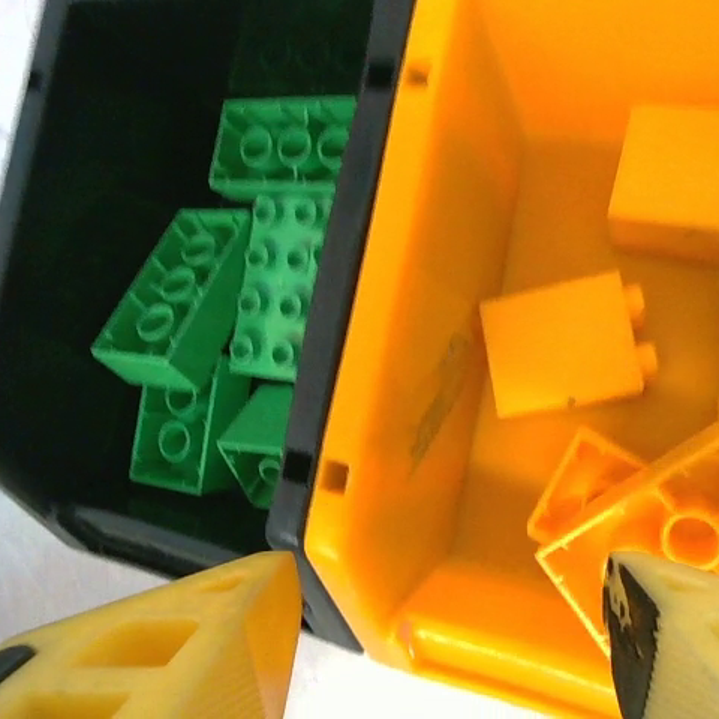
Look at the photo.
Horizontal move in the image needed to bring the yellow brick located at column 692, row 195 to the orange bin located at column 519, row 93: left.
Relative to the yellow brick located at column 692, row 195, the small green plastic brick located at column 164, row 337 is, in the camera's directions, 15.4 cm left, 3.5 cm down and 4.0 cm forward.
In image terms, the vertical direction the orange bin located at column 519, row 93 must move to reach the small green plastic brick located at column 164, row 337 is down.
